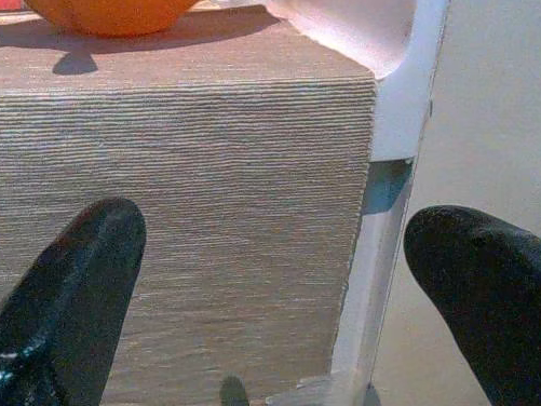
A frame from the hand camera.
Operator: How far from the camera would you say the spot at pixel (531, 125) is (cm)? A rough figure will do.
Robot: 18
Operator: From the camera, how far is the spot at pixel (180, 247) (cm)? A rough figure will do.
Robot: 18
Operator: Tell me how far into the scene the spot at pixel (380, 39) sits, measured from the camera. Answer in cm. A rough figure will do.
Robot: 18
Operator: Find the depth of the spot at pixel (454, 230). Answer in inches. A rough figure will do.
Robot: 4
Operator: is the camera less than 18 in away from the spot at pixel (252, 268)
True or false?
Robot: True.
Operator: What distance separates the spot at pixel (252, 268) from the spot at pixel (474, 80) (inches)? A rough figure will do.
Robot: 5
